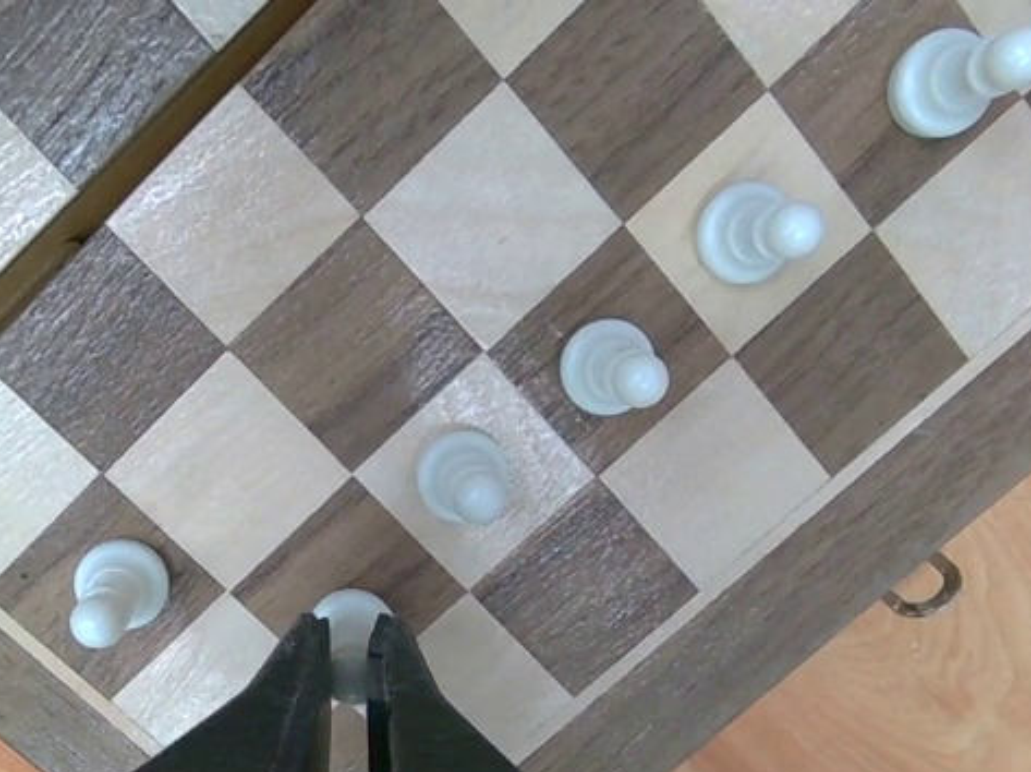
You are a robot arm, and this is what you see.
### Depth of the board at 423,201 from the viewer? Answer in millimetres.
Somewhere near 150 millimetres.

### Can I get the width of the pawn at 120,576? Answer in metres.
Somewhere near 0.015 metres.

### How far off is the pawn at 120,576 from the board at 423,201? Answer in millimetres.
They're about 79 millimetres apart.

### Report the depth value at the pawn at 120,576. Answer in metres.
The depth is 0.155 metres.

